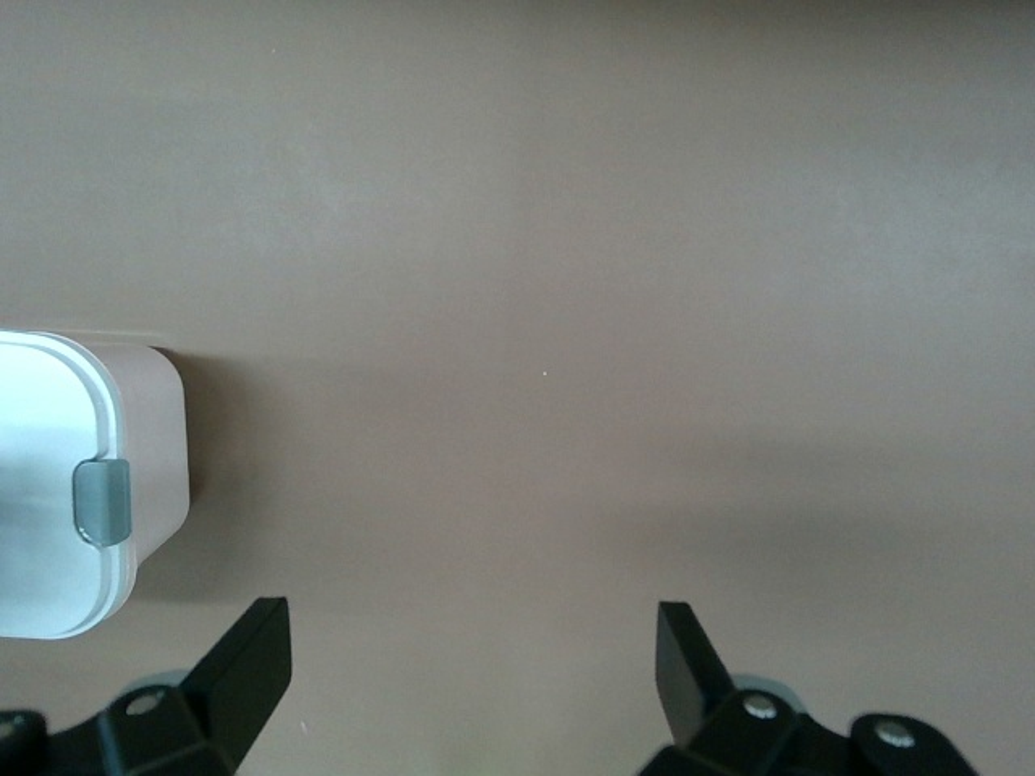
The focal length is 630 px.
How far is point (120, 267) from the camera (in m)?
0.588
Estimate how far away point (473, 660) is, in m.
0.645
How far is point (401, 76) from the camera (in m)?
0.558
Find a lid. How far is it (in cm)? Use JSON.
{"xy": [67, 542], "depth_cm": 46.4}
